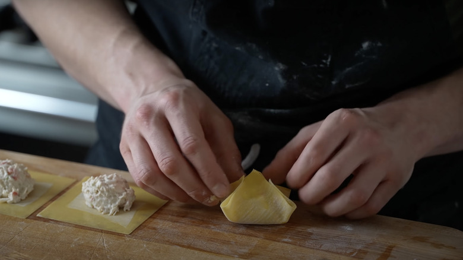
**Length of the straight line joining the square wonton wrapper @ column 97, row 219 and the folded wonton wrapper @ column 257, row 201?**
About 152 millimetres.

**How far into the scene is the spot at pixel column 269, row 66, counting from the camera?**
Depth: 739 millimetres.

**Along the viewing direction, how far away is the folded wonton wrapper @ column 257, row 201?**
I'd estimate 666 millimetres.

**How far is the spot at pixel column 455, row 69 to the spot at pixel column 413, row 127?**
Close to 105 millimetres.

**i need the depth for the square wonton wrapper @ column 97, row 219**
Roughly 682 millimetres from the viewpoint.

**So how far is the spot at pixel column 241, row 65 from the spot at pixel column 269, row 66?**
34 millimetres

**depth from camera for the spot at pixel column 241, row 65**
759 millimetres, roughly.

